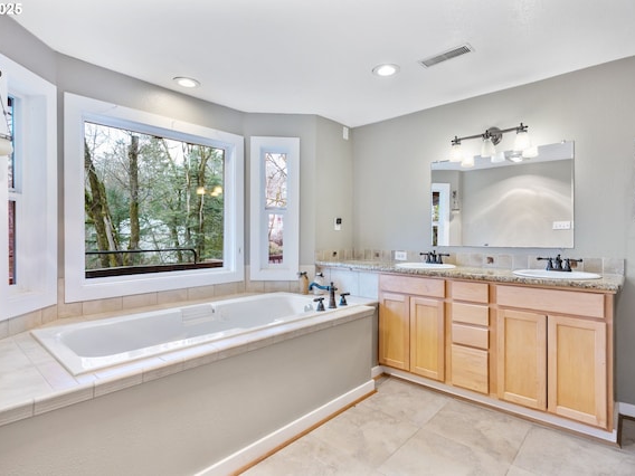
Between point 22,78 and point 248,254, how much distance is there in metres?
1.98

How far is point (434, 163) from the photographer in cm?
326

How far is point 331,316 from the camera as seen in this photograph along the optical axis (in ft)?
8.02

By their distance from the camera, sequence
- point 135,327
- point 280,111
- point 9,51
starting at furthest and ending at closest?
1. point 280,111
2. point 135,327
3. point 9,51

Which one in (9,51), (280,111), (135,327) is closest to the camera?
(9,51)

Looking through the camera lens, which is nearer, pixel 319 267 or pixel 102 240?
pixel 102 240

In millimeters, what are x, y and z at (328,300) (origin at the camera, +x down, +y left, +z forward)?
(530, -93, 3024)

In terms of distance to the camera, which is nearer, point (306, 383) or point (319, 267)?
point (306, 383)

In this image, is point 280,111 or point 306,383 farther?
point 280,111

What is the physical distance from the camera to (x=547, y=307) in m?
2.17

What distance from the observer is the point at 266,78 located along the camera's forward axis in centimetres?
265

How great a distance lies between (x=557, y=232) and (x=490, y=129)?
984 mm

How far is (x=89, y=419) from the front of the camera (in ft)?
4.50

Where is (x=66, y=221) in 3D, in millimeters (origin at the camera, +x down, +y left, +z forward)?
(-107, 1656, 2397)

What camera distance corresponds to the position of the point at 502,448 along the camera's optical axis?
1.99 metres

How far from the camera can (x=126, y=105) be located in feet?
8.73

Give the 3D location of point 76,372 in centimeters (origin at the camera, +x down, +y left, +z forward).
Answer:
(54, 96, 145)

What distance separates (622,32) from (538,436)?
2.44 meters

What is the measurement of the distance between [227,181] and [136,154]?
77 centimetres

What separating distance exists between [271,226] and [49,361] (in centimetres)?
213

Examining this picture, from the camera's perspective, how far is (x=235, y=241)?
3312 mm

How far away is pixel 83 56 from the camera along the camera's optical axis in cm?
239

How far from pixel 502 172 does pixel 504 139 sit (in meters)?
0.27
